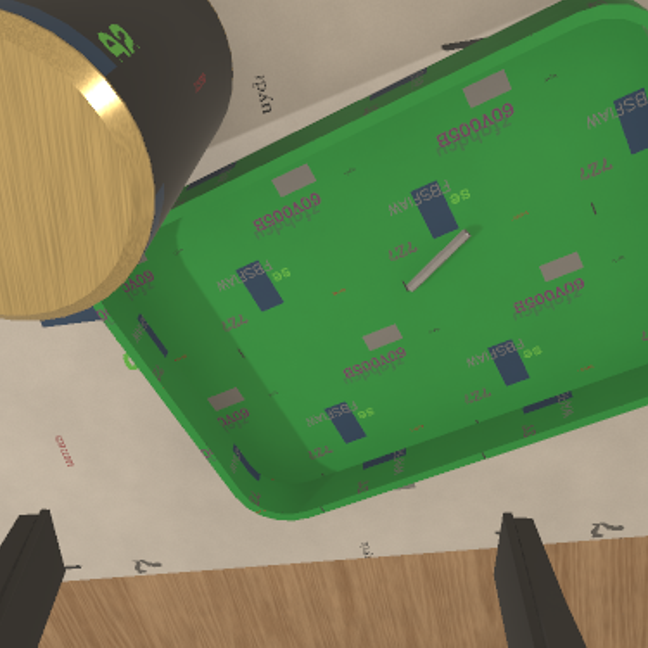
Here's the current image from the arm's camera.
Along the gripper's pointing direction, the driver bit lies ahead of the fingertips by 16.8 cm.
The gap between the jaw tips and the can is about 9.7 cm.
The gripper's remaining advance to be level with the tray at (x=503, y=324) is 16.9 cm.
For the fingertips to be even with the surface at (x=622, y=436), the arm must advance 16.8 cm.
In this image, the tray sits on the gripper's right.
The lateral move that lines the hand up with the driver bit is 4.5 cm right.
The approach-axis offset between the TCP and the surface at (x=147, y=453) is 17.9 cm.
